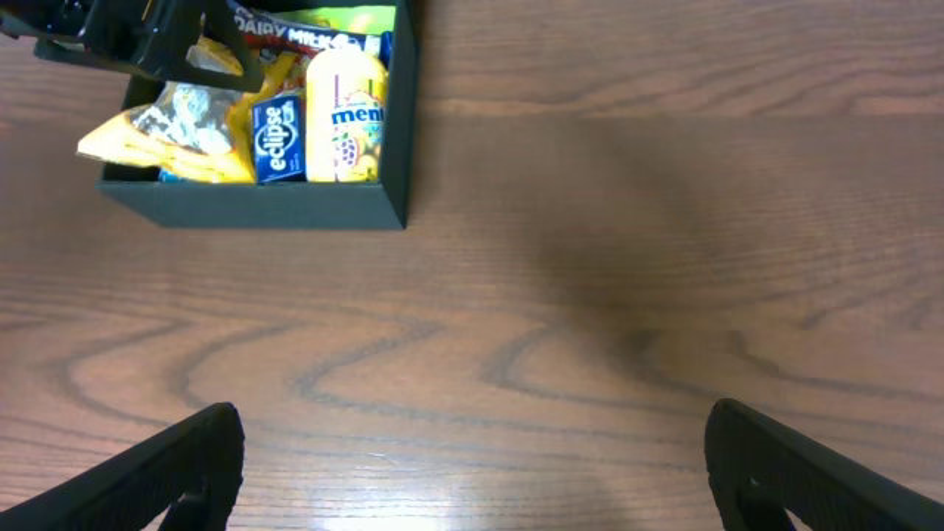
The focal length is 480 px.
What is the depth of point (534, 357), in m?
0.34
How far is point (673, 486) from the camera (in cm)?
31.1
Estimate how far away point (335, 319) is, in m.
0.36
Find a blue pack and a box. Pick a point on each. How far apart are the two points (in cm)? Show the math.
Blue pack: at (276, 112), depth: about 35.6 cm
Box: at (280, 205), depth: about 34.2 cm
Offset across the image: about 7.2 cm
Depth offset = 35.6 - 34.2 = 1.4 cm
Total distance = sqrt(offset across the image^2 + depth offset^2) = sqrt(7.2^2 + 1.4^2) = 7.3 cm
